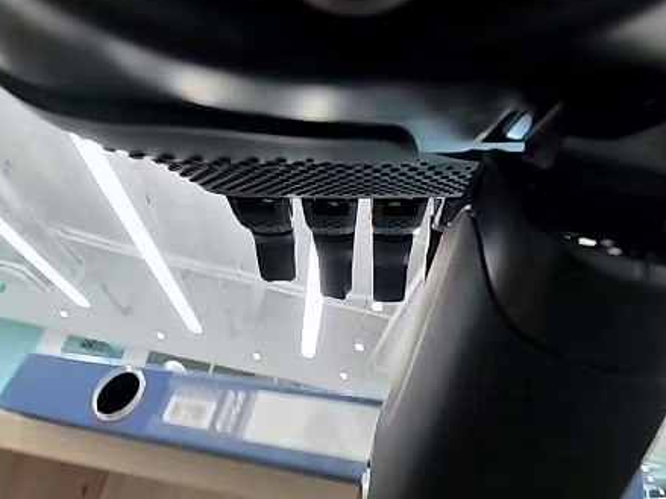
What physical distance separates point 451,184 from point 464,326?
0.122ft

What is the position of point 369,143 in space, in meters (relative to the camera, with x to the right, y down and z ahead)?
(0.005, -0.014, 0.063)

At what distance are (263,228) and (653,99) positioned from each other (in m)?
0.118

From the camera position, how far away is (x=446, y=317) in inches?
2.42

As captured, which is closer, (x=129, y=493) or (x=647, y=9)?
(x=647, y=9)

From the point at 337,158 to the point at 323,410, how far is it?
0.208m

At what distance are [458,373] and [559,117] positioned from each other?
3.5 cm

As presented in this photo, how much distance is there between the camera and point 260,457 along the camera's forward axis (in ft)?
0.772

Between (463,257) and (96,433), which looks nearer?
(463,257)

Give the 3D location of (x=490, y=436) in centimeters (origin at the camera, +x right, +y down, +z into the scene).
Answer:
(2.1, 2.5, 5.9)

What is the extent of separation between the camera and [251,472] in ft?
0.769

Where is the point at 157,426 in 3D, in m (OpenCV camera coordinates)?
(-0.092, 0.093, 0.247)

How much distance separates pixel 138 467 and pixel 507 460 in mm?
227

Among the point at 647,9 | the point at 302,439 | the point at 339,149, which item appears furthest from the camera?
the point at 302,439

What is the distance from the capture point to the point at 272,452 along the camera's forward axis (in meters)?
0.236

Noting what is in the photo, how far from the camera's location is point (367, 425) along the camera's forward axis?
244 millimetres

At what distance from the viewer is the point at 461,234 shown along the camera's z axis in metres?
0.062

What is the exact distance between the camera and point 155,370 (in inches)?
10.53

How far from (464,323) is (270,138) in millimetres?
35

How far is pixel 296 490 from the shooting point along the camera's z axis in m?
0.228

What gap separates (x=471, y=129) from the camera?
59mm

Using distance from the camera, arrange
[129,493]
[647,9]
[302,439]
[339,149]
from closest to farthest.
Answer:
1. [647,9]
2. [339,149]
3. [302,439]
4. [129,493]

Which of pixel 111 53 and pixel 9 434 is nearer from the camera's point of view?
pixel 111 53
